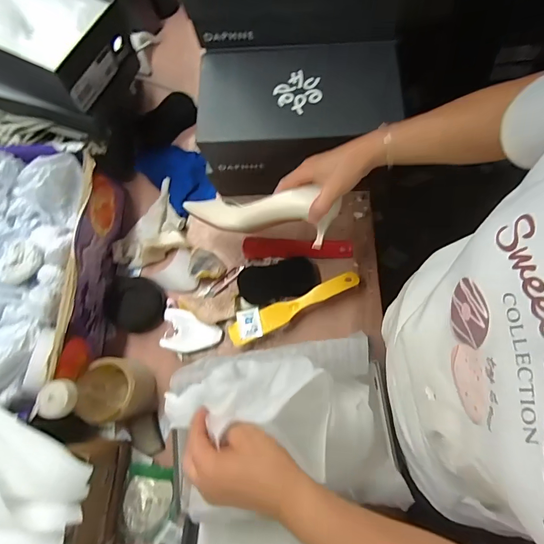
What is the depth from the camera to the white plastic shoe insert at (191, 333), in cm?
62.7
